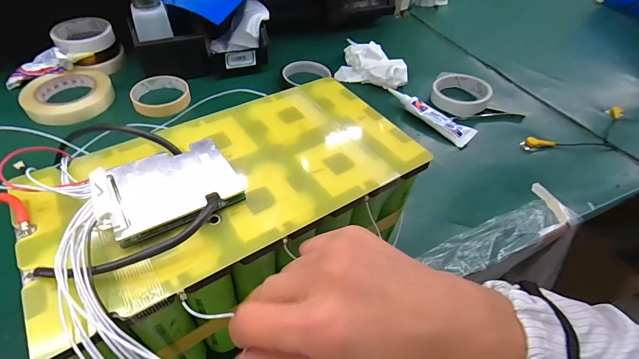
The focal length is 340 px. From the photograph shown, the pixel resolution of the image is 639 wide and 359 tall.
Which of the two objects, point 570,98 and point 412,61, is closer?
point 570,98

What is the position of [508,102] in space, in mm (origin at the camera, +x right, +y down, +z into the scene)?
(321, -131, 605)

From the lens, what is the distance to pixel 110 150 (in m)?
0.248

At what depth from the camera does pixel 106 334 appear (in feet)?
0.537

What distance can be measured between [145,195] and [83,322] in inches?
3.09

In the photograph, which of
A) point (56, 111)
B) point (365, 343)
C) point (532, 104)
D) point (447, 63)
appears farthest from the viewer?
point (447, 63)

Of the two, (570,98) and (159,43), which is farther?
(570,98)

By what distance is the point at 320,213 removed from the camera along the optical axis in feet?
0.747

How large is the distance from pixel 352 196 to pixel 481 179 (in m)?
0.292

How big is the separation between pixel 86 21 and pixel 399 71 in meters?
0.536

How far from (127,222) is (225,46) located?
1.612 feet

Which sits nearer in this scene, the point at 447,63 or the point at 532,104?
the point at 532,104

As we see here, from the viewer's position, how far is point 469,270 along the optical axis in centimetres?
36.6

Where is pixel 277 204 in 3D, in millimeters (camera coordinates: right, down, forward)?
(-29, 17, 228)

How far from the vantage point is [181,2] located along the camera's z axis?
1.844 ft

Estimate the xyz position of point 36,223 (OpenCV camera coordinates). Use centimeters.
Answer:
(-17.7, 2.8, 20.2)

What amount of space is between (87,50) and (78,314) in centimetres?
52.9

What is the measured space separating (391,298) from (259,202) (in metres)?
0.107

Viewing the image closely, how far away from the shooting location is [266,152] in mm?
264

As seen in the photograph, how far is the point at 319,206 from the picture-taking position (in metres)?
0.231

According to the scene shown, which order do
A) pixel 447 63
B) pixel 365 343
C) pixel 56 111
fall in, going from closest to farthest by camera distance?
pixel 365 343 → pixel 56 111 → pixel 447 63

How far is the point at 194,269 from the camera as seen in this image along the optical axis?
0.192m

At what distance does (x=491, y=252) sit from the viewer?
38.2cm
